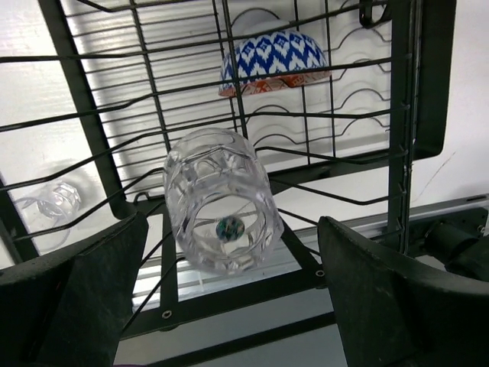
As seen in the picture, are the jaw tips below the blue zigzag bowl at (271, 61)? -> Yes.
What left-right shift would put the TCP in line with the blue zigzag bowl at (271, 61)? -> Right by 2.8 centimeters.
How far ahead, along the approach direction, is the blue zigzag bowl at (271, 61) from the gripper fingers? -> 16.5 centimeters.
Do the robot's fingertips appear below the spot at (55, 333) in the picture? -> No.
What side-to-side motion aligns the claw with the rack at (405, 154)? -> Right by 9.2 centimeters.
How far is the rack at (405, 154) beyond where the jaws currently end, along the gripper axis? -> 3.4 centimeters.
